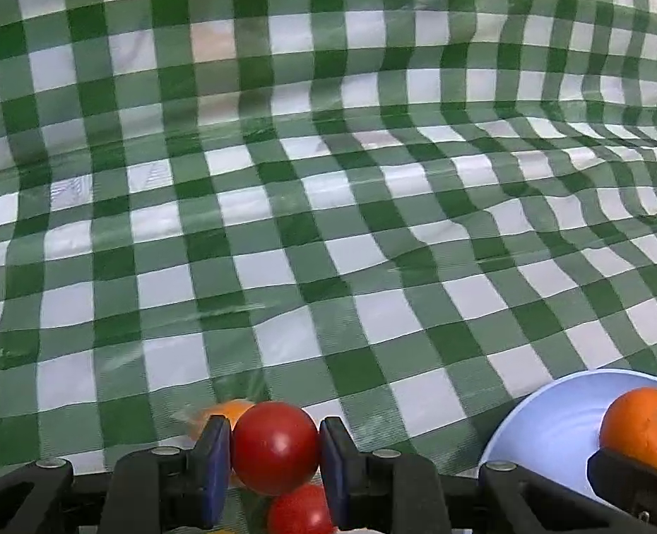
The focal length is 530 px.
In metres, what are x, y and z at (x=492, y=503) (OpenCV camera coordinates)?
(0.030, 0.041, 0.083)

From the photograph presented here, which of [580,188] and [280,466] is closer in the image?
[280,466]

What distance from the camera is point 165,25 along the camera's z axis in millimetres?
346

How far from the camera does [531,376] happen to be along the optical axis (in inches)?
10.94

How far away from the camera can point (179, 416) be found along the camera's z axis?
245 mm

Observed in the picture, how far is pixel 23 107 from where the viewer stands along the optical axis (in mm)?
333

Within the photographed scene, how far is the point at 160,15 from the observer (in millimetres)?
341

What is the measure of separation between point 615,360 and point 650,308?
65mm

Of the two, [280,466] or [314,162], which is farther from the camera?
[314,162]

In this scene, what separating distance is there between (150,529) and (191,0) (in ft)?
1.216

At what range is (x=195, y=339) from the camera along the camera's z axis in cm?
27.7

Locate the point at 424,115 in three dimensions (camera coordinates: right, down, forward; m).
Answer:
(0.089, -0.138, 0.460)

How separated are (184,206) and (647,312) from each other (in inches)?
13.20

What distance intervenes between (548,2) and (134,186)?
1.357 feet

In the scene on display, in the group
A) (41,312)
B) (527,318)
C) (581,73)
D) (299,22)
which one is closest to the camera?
(41,312)

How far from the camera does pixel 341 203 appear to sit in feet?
1.204

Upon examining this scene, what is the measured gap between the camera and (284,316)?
29.3 centimetres

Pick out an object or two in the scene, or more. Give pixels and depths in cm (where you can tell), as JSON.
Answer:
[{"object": "wrapped orange", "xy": [227, 412]}, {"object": "red tomato", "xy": [274, 448], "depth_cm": 13.6}, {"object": "green-and-white checked tablecloth", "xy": [292, 183], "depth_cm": 37.2}, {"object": "pale blue plate", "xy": [540, 436], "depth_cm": 24.3}, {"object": "mandarin", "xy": [644, 430], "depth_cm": 15.2}]
